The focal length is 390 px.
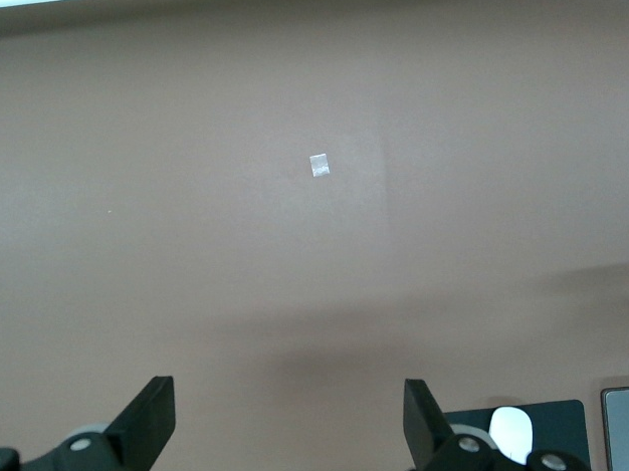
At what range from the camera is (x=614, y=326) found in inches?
21.37

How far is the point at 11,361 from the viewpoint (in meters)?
0.593

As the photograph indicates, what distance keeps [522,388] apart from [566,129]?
37.2 centimetres

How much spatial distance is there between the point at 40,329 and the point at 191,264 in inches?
10.19

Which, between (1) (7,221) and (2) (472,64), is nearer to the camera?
(2) (472,64)

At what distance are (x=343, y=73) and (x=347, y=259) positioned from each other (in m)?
0.266

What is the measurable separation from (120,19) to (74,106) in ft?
0.476

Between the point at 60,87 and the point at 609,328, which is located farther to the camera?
the point at 60,87

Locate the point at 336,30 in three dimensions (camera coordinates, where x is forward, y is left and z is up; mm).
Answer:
(554, -31, 292)

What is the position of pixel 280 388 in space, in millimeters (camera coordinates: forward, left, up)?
(571, 50, -226)

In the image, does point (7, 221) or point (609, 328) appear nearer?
point (609, 328)

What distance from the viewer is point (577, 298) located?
545 mm

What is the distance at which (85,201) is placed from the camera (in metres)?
0.582

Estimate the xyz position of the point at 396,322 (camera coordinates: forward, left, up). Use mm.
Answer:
(560, -118, -126)

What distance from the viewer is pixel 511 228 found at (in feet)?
1.801

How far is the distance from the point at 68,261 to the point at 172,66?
0.331 m

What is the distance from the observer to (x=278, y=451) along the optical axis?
1.880ft

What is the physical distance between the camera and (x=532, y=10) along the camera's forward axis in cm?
53.9

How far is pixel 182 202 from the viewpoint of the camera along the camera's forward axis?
0.574 m

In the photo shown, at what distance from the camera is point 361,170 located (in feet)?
1.834

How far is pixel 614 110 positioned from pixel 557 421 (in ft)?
1.455
